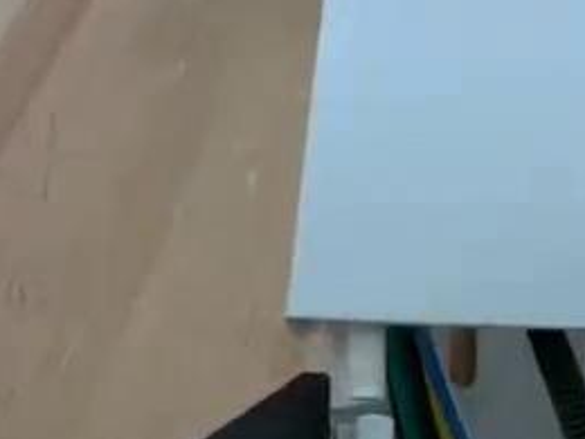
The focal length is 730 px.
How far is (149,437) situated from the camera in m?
0.14

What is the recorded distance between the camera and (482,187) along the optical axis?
94mm

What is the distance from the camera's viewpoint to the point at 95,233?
15.9 centimetres

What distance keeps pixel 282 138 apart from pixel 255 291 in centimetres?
3.6

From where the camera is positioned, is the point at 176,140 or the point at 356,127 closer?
the point at 356,127

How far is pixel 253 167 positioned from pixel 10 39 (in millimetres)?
71

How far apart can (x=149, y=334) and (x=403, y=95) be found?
7.4 centimetres

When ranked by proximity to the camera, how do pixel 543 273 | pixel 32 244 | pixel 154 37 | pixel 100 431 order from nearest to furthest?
1. pixel 543 273
2. pixel 100 431
3. pixel 32 244
4. pixel 154 37

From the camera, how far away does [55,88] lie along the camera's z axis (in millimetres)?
178

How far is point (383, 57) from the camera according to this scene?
10.4 centimetres

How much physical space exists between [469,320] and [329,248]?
0.065ft

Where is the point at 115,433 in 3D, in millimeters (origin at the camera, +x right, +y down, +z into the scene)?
(-33, 40, 138)

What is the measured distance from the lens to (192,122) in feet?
0.55

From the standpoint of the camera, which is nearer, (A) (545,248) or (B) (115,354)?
(A) (545,248)

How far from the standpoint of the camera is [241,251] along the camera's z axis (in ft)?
0.50

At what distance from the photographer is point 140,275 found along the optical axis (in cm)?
15.3

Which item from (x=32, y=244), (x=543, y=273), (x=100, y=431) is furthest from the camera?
(x=32, y=244)

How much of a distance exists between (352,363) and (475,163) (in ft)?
0.10

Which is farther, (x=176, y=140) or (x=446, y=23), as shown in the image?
(x=176, y=140)

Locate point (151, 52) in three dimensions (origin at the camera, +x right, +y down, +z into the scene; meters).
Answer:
(-0.032, -0.038, 0.179)

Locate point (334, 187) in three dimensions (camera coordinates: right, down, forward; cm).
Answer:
(0.6, -0.4, 9.7)

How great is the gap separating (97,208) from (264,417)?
8.6cm

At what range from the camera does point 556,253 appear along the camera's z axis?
88mm
